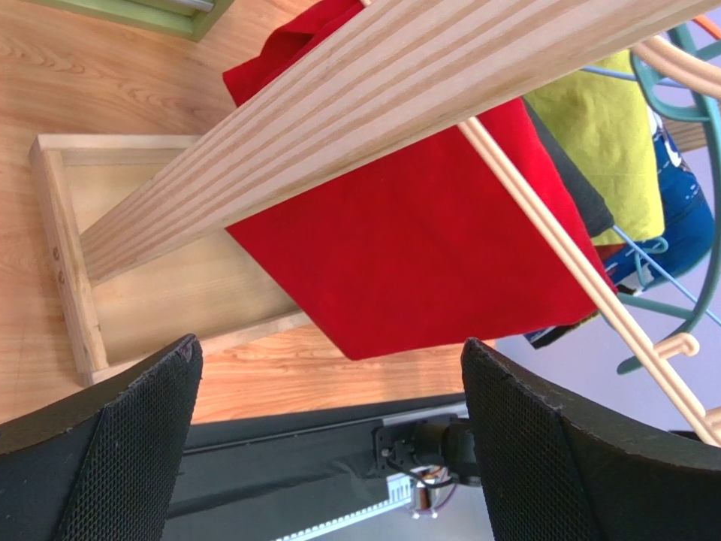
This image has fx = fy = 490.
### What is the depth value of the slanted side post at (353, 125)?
18.6 centimetres

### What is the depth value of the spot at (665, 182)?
52.0 centimetres

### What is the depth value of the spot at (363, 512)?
67.8 centimetres

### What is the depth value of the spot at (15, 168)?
45.5 centimetres

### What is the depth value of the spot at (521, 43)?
14.3 centimetres

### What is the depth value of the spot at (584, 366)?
89.0 centimetres

